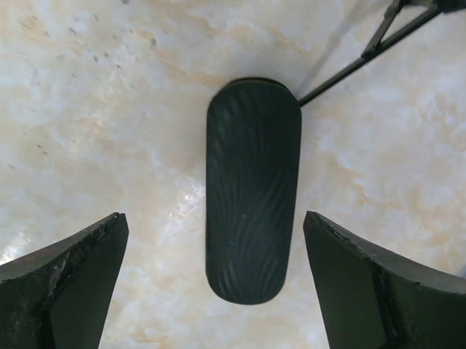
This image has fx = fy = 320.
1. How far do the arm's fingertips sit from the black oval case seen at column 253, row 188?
Around 6.2 cm
